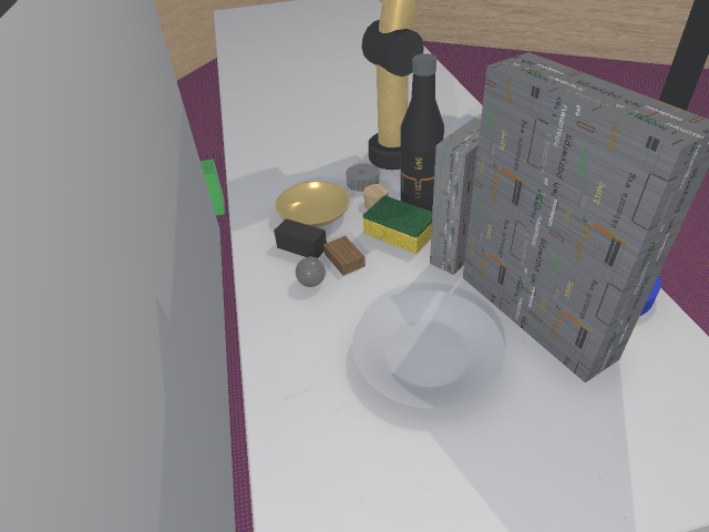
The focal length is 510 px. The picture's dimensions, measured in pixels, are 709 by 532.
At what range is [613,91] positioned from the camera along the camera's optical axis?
43.5 centimetres

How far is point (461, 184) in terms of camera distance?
1.937ft

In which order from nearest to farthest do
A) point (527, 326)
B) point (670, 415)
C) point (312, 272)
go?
point (670, 415) < point (527, 326) < point (312, 272)

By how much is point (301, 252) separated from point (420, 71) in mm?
285

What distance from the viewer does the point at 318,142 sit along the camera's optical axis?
97.6 cm

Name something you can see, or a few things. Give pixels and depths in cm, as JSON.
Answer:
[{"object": "block", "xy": [300, 238], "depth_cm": 70.9}, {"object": "bowl", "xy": [312, 203], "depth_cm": 82.0}, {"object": "bottle", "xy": [420, 135], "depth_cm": 68.6}, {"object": "cylinder", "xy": [373, 194], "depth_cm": 78.9}]

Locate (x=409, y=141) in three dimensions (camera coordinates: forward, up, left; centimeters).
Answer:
(69.9, 16.9, -7.4)

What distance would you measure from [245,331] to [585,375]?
389 mm

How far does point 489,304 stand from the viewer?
25.28 inches

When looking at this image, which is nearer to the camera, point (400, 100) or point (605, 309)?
point (605, 309)

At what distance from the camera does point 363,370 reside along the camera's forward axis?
55.4 cm

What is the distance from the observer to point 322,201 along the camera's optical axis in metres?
0.822

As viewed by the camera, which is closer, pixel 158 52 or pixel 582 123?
pixel 582 123

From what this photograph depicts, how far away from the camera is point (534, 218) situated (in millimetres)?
518

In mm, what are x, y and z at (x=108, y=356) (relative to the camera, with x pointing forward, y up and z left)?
(674, -118, 323)

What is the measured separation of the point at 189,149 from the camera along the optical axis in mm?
1801

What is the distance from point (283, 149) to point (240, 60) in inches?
19.62

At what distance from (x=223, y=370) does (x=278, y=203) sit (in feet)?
3.092
